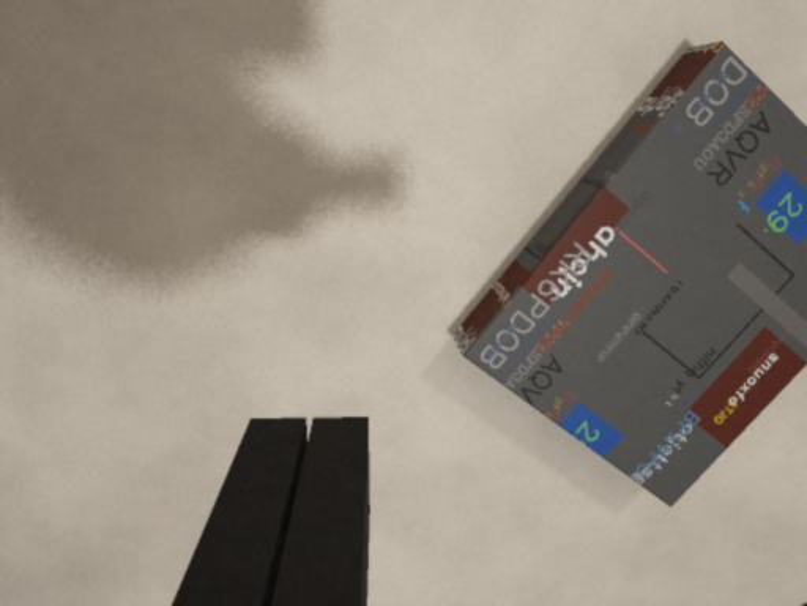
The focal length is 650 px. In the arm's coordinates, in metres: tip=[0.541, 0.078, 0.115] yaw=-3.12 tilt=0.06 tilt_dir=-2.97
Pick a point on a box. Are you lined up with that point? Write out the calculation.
Box: pixel (664, 280)
Spot straight below the gripper: (330, 256)
Gap right in the image ~ 0.109 m
Gap up in the image ~ -0.006 m
Image right, in the arm's axes = (cos(yaw), sin(yaw)) = (cos(-3.12), sin(-3.12)) = (-1.000, -0.022)
Image up, in the arm's axes = (-sin(yaw), cos(yaw)) = (0.022, -1.000)
Move = gap right * image right + gap up * image up = 0.109 * (-1.000, -0.022) + (-0.006) * (0.022, -1.000) = (-0.109, 0.004) m
Target = tip + move = (0.541, 0.078) + (-0.109, 0.004) = (0.432, 0.082) m
Distance to move = sqrt((-0.109)**2 + 0.004**2) = 0.109 m
Lined up (within 0.02 m)? 0.109 >= 0.02, so no
